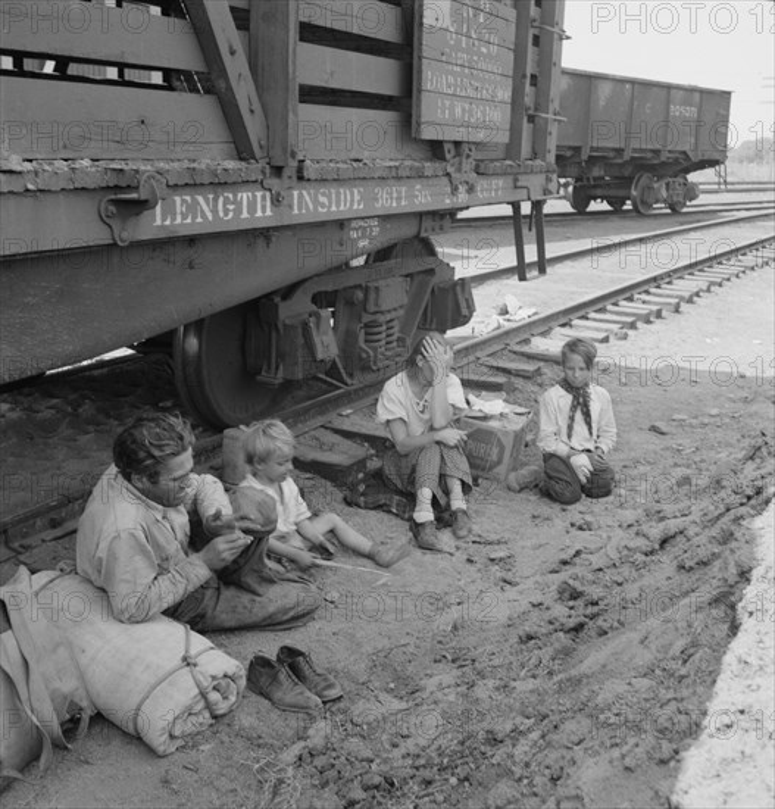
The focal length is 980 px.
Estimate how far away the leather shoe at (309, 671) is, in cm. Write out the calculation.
Edges: (281, 646), (338, 700)
True size across the view: about 28.5 cm
Size in pixels = sqrt((338 - 281)^2 + (700 - 646)^2) = 79 px
Distance = focal length * true size / size in pixels = 980 * 28.5 / 79 = 353.5 cm
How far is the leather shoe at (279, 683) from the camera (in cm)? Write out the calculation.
Edges: (250, 660), (316, 712)
True size across the view: about 29.9 cm
Size in pixels = sqrt((316 - 250)^2 + (712 - 660)^2) = 84 px
Distance = focal length * true size / size in pixels = 980 * 29.9 / 84 = 348.8 cm
